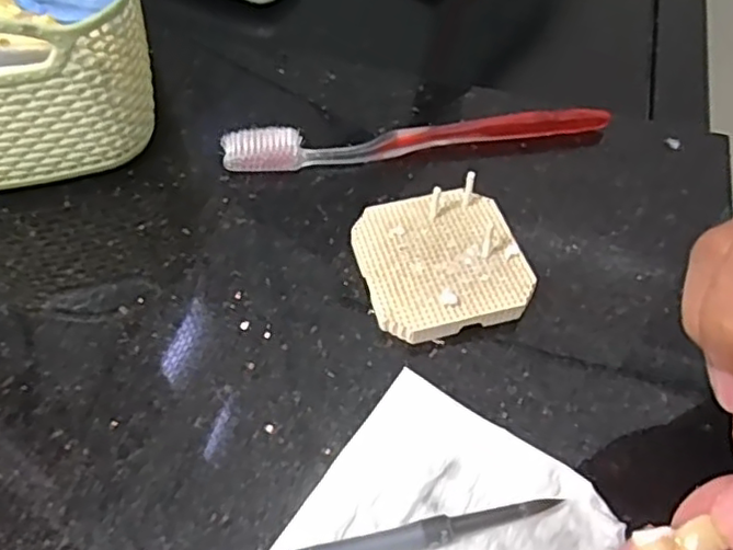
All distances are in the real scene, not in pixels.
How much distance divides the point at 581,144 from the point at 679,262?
8.3cm

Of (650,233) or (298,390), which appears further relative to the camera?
(650,233)

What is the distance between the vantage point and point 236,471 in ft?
0.786

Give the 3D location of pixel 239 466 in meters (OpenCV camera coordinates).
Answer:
(-0.045, 0.067, 0.241)

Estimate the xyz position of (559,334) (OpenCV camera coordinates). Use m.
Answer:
(0.078, 0.024, 0.276)

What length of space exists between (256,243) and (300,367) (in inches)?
2.57

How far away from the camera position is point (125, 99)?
29.2cm

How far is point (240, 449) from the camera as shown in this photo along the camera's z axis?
0.244m

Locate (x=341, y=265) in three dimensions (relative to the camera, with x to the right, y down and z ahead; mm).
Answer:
(-11, -4, 293)

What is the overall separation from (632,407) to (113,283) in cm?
21.2

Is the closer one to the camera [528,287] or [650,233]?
[528,287]

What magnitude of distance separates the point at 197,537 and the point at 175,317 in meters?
0.088

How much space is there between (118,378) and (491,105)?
0.737 feet

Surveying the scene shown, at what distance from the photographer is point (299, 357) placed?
0.267 m

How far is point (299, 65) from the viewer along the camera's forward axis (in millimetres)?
374

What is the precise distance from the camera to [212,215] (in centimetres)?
30.9

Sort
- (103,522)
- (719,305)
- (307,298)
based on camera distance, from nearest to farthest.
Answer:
1. (719,305)
2. (103,522)
3. (307,298)

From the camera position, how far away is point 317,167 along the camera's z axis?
32.6 cm

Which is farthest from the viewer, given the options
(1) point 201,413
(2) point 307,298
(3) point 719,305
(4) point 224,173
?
(4) point 224,173

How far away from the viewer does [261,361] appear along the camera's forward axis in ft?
0.871

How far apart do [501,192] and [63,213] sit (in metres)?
0.201

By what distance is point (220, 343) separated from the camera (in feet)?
0.884
